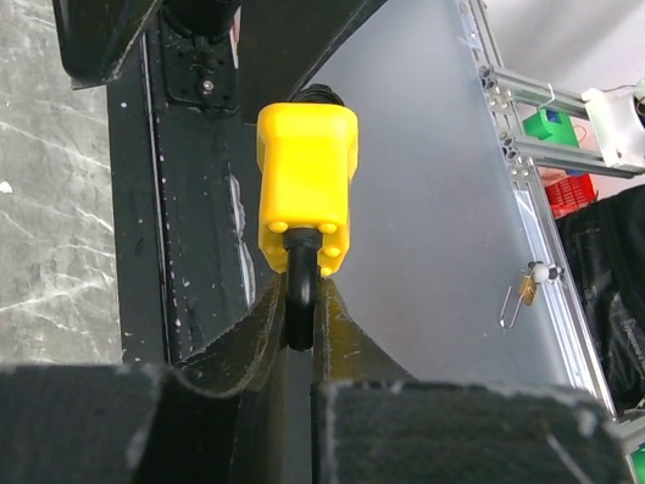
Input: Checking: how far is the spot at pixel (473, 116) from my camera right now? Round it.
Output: Looks like 0.69 meters.
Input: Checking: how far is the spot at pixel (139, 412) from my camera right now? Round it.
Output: Looks like 0.03 meters.
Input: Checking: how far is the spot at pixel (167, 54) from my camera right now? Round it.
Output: Looks like 0.44 meters.
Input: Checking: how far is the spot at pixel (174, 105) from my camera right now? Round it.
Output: Looks like 0.43 meters.
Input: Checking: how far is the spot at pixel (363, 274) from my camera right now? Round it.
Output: Looks like 0.49 meters.
